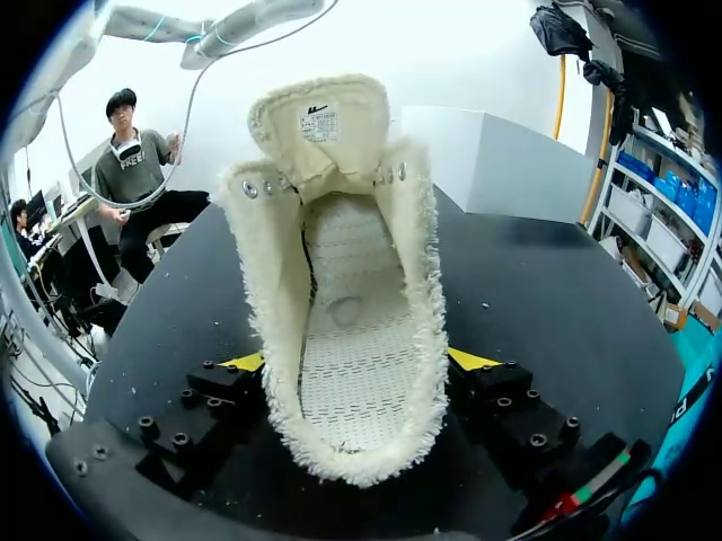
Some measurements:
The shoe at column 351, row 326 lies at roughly 0.131 m from the camera.
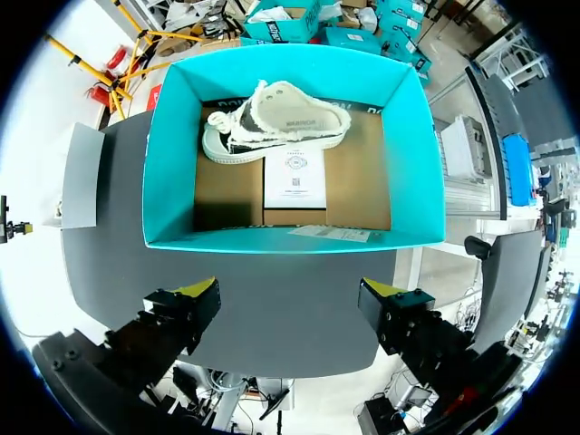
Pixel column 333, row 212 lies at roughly 0.348 m from the camera.
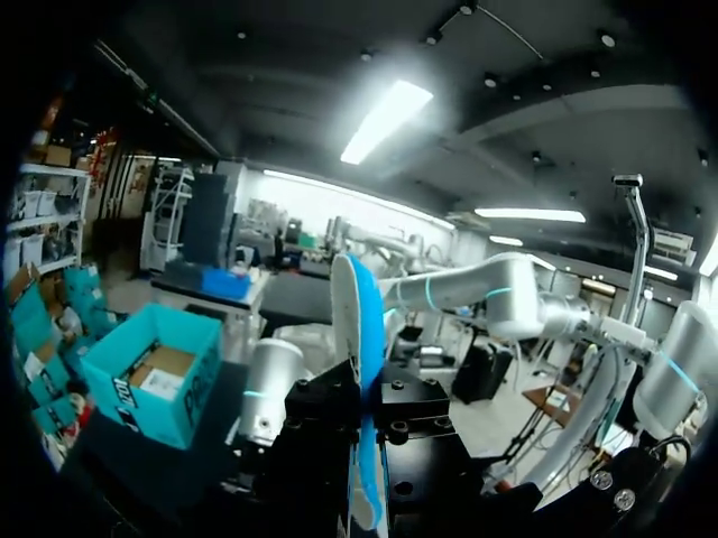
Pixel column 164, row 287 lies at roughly 1.088 m from the camera.
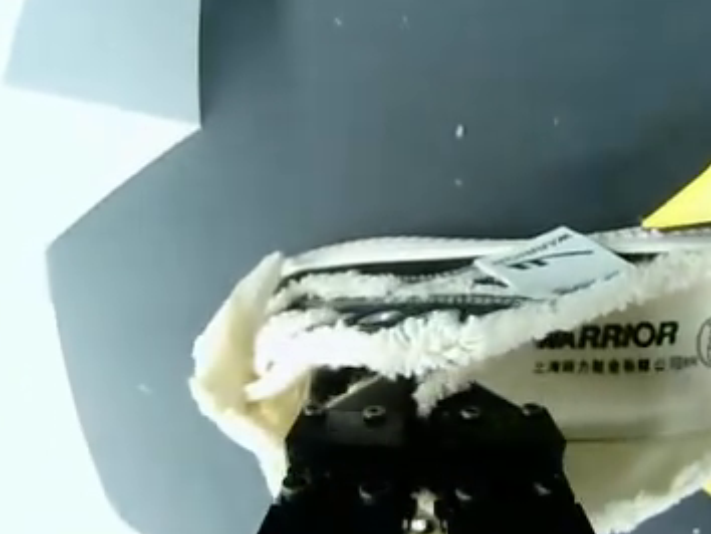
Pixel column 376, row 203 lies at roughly 0.193 m from the camera.
